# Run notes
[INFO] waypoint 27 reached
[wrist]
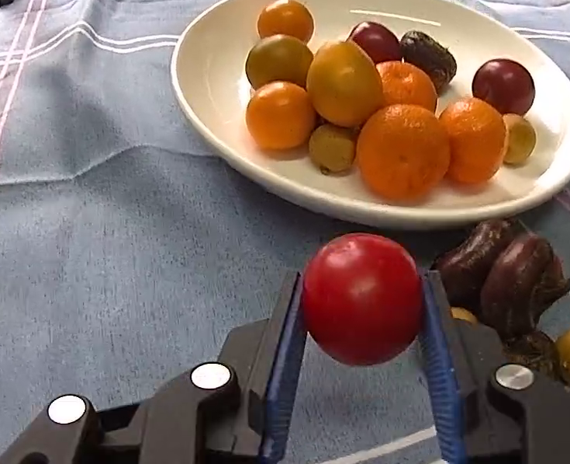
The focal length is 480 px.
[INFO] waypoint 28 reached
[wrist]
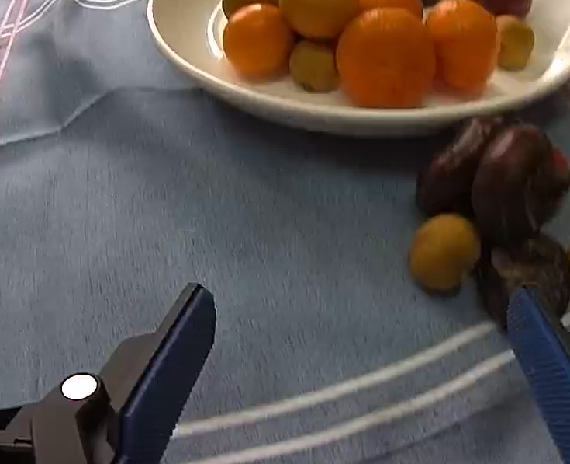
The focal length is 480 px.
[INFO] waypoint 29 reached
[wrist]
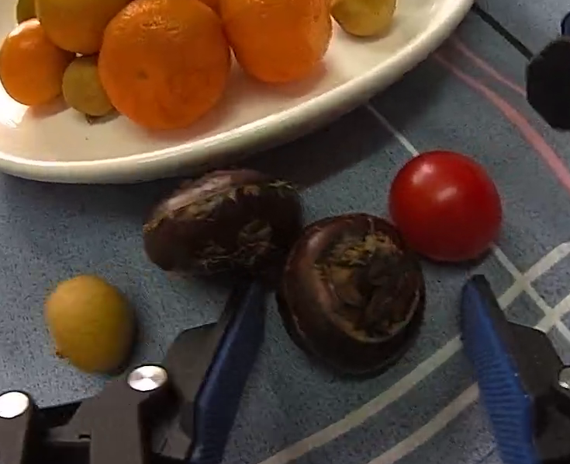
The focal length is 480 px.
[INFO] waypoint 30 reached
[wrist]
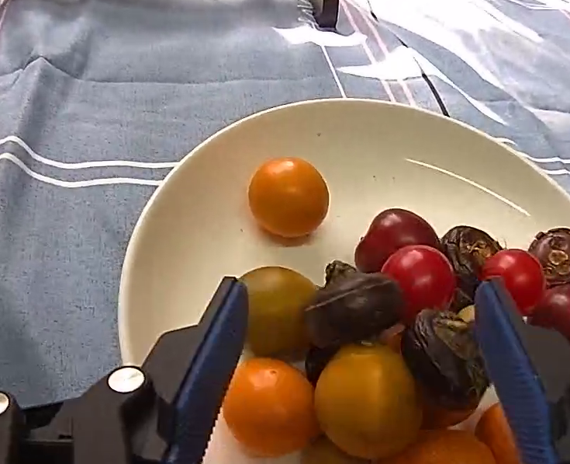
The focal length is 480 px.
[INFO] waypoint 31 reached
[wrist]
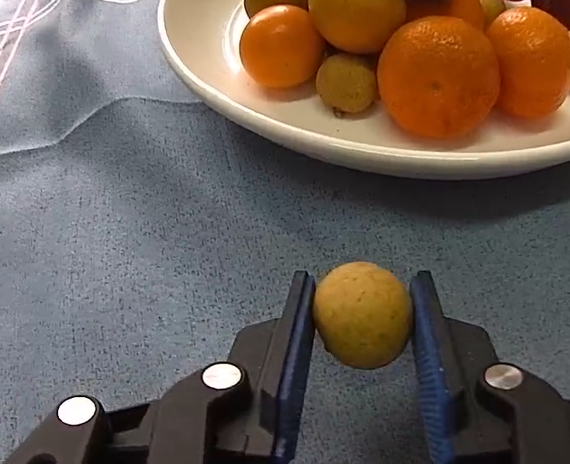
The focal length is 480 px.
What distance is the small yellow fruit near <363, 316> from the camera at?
10.7 cm
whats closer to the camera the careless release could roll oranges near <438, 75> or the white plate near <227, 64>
the careless release could roll oranges
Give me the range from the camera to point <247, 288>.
15.3 cm
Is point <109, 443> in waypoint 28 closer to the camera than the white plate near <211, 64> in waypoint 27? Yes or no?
yes
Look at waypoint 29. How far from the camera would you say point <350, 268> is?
10.4 cm
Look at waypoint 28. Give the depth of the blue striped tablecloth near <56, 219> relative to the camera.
19.8 cm
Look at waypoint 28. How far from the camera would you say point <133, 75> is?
23.9 cm
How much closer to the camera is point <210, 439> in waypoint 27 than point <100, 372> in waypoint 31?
6.8 cm
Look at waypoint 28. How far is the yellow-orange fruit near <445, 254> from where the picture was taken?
15.2 cm
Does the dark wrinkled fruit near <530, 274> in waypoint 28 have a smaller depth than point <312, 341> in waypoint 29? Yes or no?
no
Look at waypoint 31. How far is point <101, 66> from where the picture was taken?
21.4 cm
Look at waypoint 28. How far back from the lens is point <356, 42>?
18.7 cm
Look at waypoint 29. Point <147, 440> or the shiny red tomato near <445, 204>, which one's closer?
point <147, 440>
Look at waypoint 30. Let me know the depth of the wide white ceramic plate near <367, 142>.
26.9 cm
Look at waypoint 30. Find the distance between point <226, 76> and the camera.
32.6 cm
